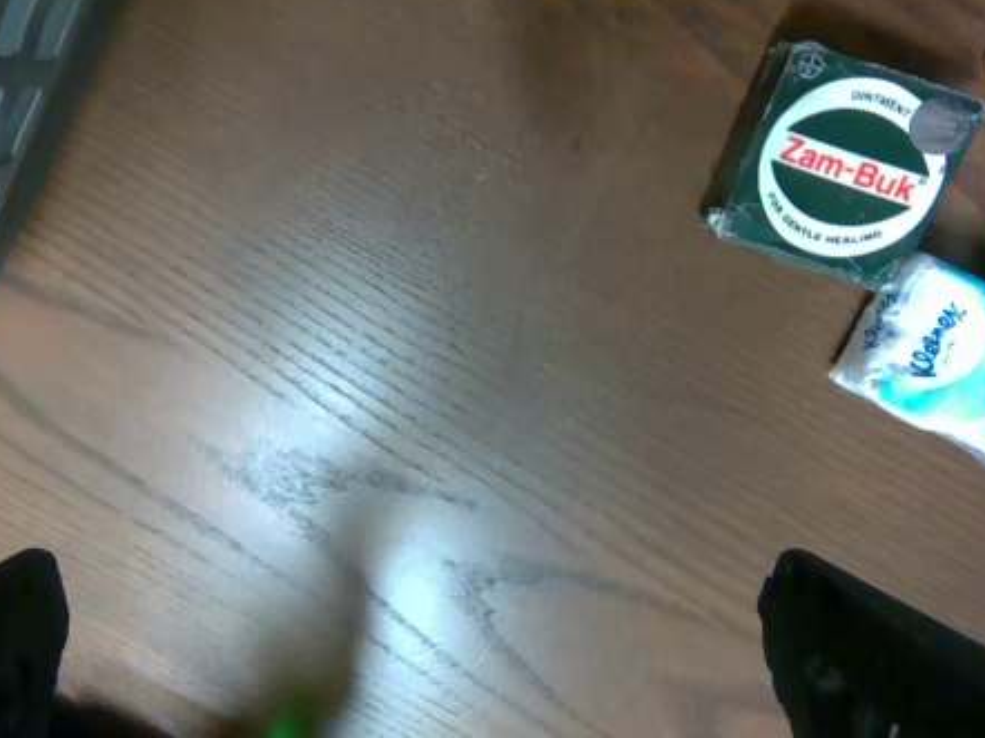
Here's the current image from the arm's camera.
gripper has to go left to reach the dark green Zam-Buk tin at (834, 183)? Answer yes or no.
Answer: no
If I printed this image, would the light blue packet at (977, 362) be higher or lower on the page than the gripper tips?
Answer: higher
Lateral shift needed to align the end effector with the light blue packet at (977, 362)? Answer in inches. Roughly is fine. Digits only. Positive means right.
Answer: +7
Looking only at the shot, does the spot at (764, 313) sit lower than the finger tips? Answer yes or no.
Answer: no
